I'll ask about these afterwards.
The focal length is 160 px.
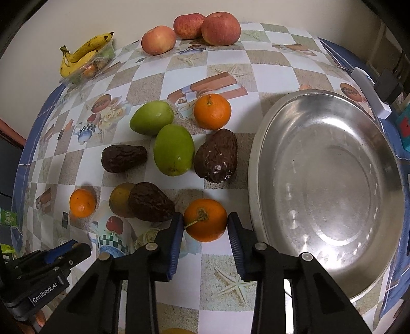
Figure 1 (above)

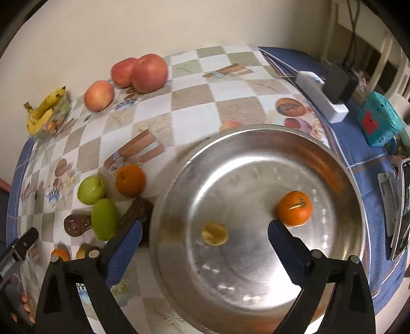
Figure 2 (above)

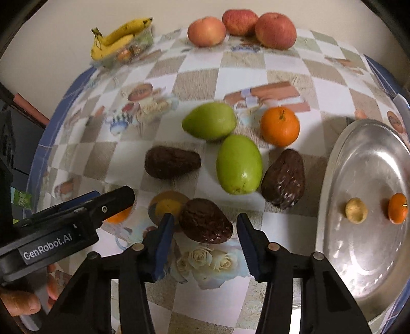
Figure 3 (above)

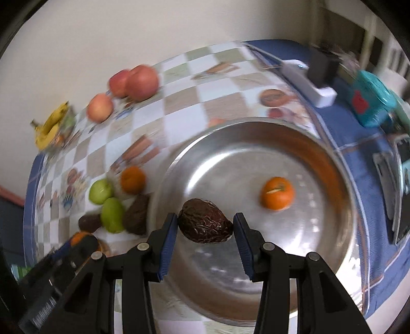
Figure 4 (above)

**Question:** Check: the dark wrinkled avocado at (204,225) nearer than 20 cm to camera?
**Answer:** Yes

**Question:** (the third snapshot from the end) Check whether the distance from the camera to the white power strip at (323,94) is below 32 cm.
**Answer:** Yes

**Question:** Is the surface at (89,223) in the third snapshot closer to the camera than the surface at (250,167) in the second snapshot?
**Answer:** Yes

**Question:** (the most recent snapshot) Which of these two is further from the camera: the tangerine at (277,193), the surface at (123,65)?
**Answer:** The surface at (123,65)

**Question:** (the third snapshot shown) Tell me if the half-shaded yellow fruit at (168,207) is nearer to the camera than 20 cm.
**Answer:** Yes

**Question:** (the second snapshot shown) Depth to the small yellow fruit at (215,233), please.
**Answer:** 13.5 cm

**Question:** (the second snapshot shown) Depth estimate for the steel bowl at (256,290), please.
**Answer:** 12.0 cm

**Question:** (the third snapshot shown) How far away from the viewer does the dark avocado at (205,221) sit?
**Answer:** 11.3 cm

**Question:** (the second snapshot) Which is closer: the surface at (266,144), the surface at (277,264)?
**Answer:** The surface at (277,264)

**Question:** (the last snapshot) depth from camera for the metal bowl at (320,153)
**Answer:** 15.1 cm

